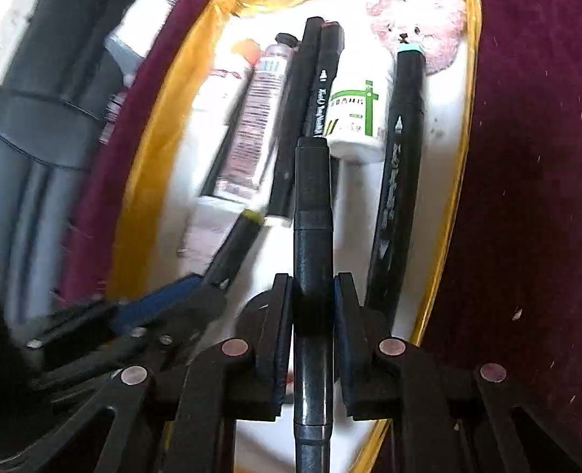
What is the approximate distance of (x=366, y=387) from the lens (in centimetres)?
7.3

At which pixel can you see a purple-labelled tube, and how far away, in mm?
[254, 124], 198 mm

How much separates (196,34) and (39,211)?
3.083ft

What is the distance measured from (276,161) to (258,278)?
6.7 centimetres

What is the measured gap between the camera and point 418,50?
134 mm

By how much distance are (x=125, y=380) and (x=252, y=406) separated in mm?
32

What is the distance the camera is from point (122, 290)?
206mm

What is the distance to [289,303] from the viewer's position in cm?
10.7

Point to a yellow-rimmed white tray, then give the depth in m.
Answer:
(461,144), 0.108 m

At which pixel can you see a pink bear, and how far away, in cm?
[428,32], 12.9 cm

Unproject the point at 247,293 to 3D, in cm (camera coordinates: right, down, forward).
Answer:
(-2.5, 3.3, 18.9)

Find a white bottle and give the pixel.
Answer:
(357,112)

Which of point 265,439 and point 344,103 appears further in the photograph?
point 265,439

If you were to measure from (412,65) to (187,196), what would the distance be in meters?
0.166

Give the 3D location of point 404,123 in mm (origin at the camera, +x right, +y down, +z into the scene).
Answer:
(50, -49, 134)

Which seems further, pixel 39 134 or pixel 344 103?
pixel 39 134

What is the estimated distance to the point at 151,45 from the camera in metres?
0.313

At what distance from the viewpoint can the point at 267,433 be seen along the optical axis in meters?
0.171

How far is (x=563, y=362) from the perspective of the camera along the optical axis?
0.355 feet

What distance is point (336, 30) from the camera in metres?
0.175
